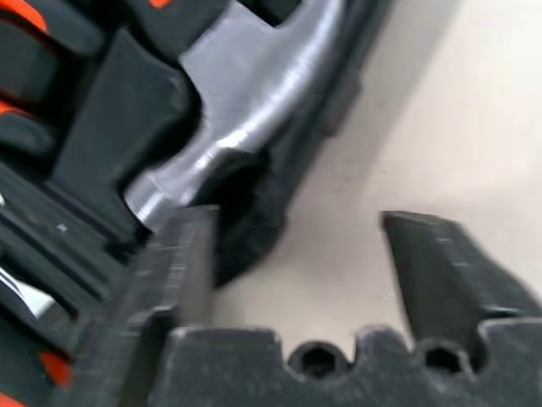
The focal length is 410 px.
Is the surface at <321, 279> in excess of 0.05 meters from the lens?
yes
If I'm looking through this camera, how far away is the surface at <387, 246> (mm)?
117 millimeters
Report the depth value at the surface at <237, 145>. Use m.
0.108 meters
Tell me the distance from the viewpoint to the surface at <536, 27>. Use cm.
11.1 centimeters
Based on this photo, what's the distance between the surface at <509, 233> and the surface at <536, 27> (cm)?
5.6 centimeters
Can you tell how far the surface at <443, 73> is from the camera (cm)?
11.7 centimeters
